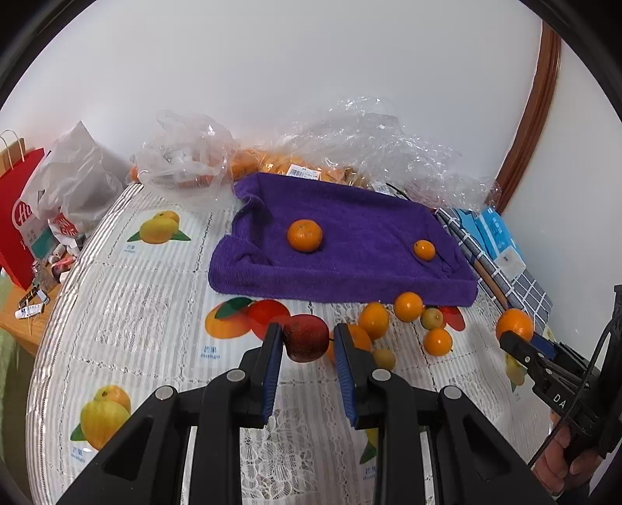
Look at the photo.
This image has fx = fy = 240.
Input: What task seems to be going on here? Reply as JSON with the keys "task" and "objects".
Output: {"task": "picking up or moving fruit on a table", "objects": ["fruit", "towel"]}
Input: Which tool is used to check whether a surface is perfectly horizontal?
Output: A spirit level is used to check that.
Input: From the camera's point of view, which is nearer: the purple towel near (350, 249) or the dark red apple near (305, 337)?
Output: Closer: the dark red apple
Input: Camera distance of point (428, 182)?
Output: Point (428, 182) sits about 49.2 cm away.
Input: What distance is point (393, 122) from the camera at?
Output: I'd say 43.2 cm.
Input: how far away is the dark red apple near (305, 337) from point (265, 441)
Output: Looks like 10.8 cm.
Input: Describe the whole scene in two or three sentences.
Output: A black gripper reaches over a table covered with a pale, fruit-patterned cloth, where several round fruits lie on and around a folded purple towel. Clear plastic bags sit along the white wall at the back, with a red bag and small clutter on the left. A hand and another black device are visible on the right.
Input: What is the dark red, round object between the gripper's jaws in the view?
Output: It looks like an apple.
